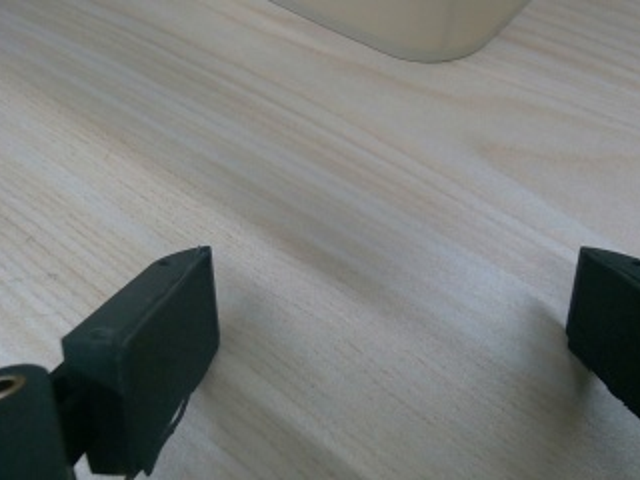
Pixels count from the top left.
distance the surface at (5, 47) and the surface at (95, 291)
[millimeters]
108 millimeters
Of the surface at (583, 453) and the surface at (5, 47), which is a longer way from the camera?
The surface at (5, 47)
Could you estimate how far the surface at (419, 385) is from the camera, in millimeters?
94 millimeters
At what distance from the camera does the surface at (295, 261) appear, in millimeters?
111 millimeters
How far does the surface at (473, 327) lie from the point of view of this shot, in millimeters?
99 millimeters
